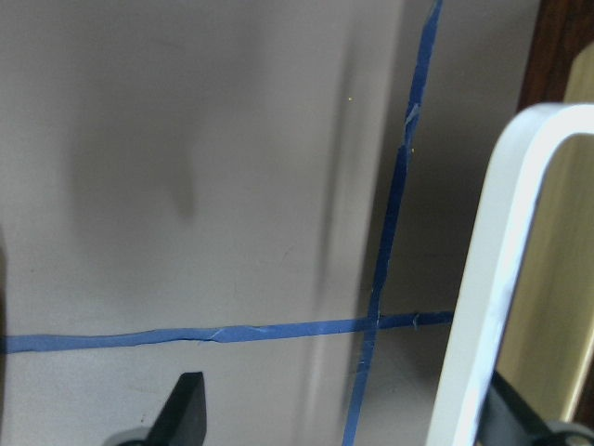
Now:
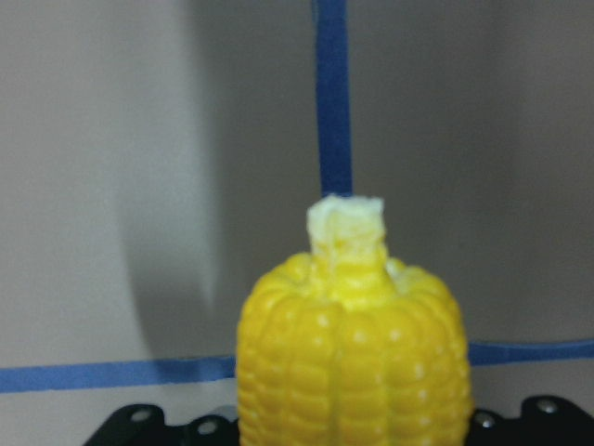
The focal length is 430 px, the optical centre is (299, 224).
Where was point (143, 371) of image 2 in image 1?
out of view
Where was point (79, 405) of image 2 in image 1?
out of view
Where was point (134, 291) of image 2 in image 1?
out of view
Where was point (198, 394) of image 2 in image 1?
out of view
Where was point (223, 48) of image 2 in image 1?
out of view
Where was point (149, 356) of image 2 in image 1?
out of view
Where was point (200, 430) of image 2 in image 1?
on the gripper
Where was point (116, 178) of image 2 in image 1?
out of view
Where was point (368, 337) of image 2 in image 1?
out of view
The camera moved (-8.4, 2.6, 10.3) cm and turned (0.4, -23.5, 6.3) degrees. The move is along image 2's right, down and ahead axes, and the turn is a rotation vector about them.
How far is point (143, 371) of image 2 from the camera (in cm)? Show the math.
Match in image 1: out of view, so can't triangulate
Estimated depth: about 15.3 cm
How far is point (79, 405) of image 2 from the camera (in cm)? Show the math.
Match in image 1: out of view, so can't triangulate
Estimated depth: about 15.7 cm
